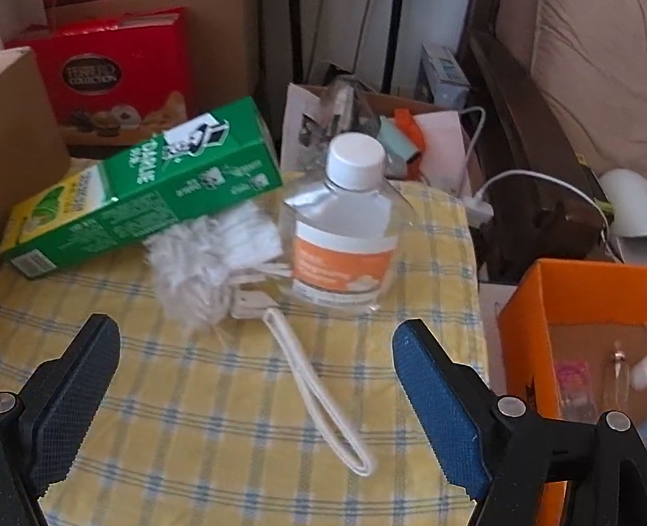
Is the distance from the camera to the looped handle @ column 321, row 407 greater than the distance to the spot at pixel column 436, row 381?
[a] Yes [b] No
[a] Yes
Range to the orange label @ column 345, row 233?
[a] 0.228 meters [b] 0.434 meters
[a] 0.228 meters
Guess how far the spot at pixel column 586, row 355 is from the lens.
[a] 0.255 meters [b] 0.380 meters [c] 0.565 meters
[b] 0.380 meters
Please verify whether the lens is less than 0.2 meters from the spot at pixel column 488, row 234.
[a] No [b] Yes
[a] No
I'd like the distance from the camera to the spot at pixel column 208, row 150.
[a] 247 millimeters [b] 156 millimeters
[a] 247 millimeters
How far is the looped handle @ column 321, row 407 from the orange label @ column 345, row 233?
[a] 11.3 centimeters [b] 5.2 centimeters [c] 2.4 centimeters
[a] 11.3 centimeters
